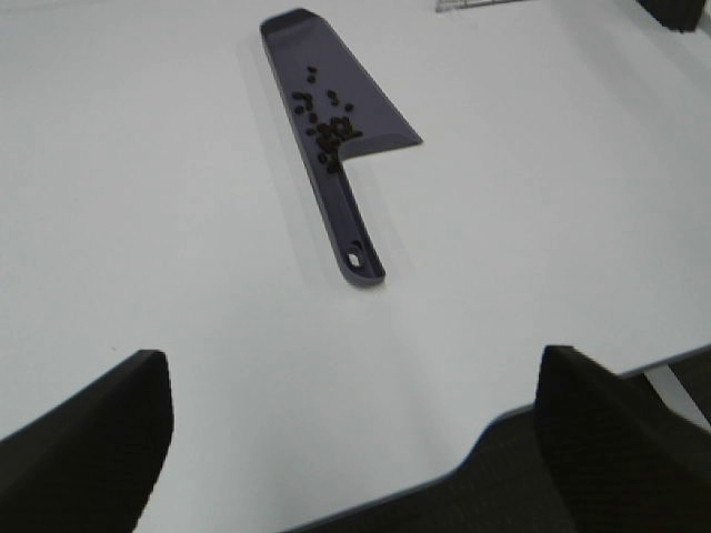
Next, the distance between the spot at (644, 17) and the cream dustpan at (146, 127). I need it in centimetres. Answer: This photo doesn't show any cream dustpan.
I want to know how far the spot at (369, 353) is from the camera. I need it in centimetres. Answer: 38.2 centimeters.
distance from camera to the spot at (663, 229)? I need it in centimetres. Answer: 45.6 centimeters.
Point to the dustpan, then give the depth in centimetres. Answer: (333, 89), 54.6 centimeters
